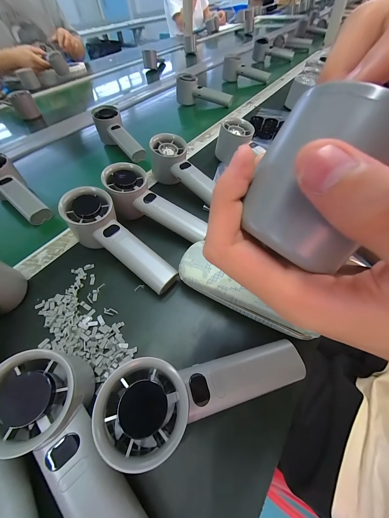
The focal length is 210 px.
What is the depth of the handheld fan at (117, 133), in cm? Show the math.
Opposite edges: (98, 106), (136, 163)
Physical size ≈ 14.5 cm
Size in the image = √((136 - 98)² + (163 - 106)²) = 69 px
Depth = focal length × physical size / size in the image = 210 × 14.5 / 69 = 44.1 cm
